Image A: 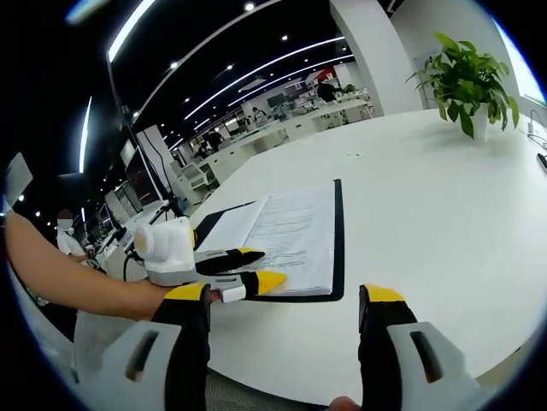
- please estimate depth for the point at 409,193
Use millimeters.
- 283mm
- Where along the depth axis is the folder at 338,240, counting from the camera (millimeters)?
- 277mm
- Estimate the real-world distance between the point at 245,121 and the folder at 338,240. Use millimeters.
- 6219mm
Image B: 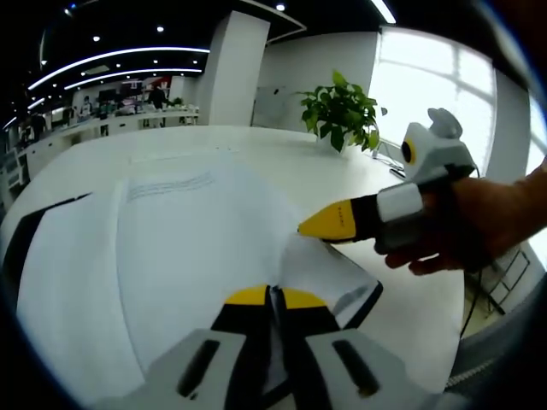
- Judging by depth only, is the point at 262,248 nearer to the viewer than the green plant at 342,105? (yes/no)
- yes
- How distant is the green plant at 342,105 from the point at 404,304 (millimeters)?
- 715mm
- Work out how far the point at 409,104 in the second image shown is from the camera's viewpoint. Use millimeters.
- 1479mm
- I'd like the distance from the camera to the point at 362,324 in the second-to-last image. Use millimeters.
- 106mm
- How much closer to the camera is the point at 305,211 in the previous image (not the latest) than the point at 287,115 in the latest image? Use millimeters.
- 2454mm
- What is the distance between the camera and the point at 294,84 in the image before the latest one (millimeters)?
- 4244mm
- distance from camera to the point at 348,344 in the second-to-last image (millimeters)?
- 142mm
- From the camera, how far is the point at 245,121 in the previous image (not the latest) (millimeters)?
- 5553mm
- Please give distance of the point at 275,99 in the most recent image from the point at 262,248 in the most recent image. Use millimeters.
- 3392mm
